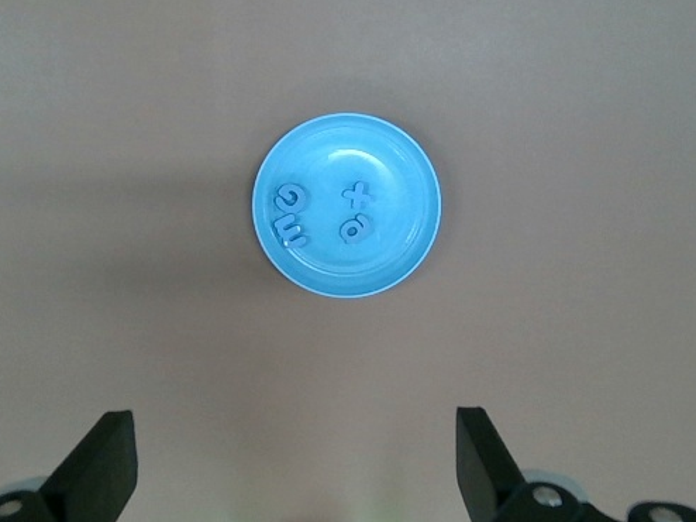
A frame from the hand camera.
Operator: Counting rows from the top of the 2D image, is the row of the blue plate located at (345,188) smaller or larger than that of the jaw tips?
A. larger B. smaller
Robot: B.
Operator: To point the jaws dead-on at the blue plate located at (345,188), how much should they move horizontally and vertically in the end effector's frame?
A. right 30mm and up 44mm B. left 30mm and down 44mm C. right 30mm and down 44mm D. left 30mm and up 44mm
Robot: A.
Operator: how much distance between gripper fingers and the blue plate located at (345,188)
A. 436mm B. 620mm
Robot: A.
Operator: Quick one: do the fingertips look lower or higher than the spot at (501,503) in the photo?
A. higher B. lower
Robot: A.
